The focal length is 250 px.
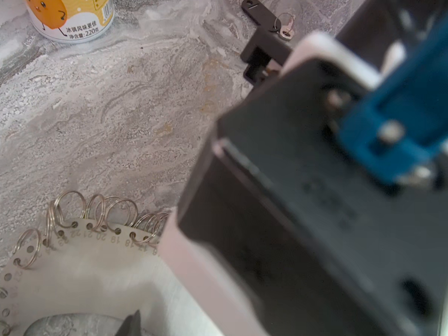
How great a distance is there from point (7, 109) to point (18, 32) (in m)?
0.076

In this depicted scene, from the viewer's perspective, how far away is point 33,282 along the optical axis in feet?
0.442

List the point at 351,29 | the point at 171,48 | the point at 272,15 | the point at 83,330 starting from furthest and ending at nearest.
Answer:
the point at 272,15 > the point at 171,48 > the point at 83,330 > the point at 351,29

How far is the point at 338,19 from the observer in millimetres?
296

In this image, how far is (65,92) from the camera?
0.189 meters

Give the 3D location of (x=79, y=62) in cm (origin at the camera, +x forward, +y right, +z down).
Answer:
(20.3, -12.4, -8.4)

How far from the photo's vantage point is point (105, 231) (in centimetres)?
15.7

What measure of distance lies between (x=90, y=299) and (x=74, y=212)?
0.053 m

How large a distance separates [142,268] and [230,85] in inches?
6.26

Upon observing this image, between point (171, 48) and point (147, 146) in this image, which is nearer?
point (147, 146)

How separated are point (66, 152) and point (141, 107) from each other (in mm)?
67

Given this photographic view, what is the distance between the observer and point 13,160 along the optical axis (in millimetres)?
159

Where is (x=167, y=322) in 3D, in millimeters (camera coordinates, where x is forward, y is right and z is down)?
(146, -35, 88)

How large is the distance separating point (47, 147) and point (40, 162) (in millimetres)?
12

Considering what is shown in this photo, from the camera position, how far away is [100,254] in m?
0.151

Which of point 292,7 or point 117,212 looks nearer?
point 117,212

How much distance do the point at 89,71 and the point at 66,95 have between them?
0.090 feet

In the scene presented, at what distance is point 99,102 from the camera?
193 mm

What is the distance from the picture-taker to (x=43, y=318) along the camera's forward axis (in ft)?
0.425

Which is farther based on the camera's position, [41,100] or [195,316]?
[41,100]

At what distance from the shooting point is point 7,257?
0.445 ft

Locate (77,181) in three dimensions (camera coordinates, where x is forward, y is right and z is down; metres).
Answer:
(0.165, -0.104, 0.009)

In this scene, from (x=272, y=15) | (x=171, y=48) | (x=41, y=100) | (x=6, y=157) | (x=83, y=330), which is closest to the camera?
(x=83, y=330)
